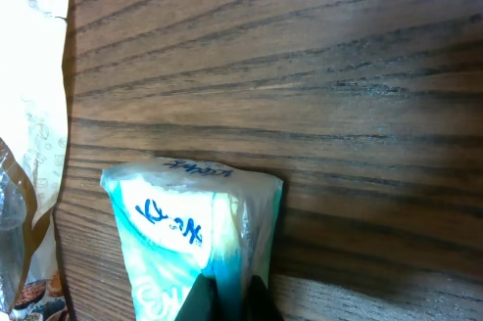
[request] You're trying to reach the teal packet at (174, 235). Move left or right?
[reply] left
